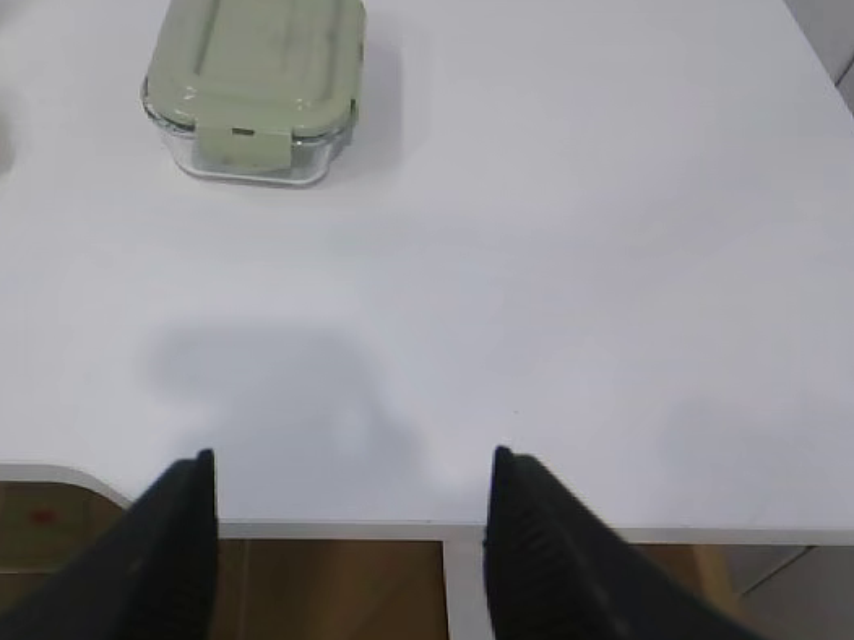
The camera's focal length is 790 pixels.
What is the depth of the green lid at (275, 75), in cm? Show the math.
True size ≈ 10.3 cm
Edge pixels: (148, 75), (359, 75)
Size in pixels = 359 - 148 = 211 px
Distance = focal length · true size / size in pixels = 790 · 10.3 / 211 = 38.6 cm
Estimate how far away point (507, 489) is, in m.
0.108
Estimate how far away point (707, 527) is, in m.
0.336
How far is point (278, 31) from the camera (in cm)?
41.0
